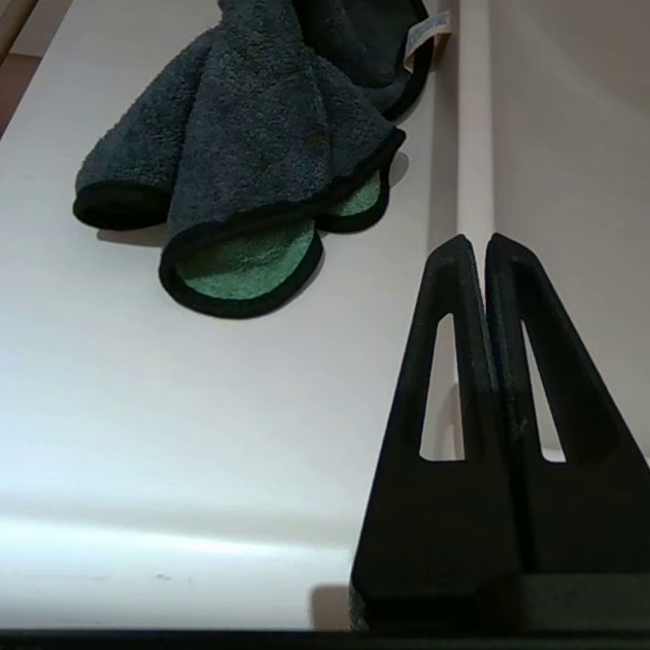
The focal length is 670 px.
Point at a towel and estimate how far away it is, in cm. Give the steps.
Location: (247, 151)
Opposite edges: (188, 46), (386, 193)
Size in the image = sqrt((386 - 188)^2 + (193 - 46)^2) = 247 px
Actual size: about 11.6 cm
Distance from the camera = focal length * actual size / size in the image = 670 * 11.6 / 247 = 31.5 cm
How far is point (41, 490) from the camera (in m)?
0.26
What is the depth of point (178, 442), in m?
0.28
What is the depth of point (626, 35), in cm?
45.1
